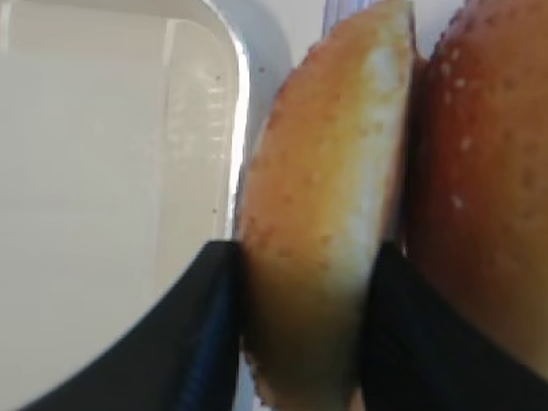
<question>What's the z-distance of the spot at (515, 91) from the camera?</question>
<answer>About 0.103m from the camera.</answer>
<question>Does the camera see the spot at (276, 207) from a shorter distance than the spot at (420, 371)? (yes/no)</question>
<answer>No.</answer>
<question>Is it the spot at (275, 322) or the spot at (300, 11) that's farther from the camera?</question>
<answer>The spot at (300, 11) is further away.</answer>
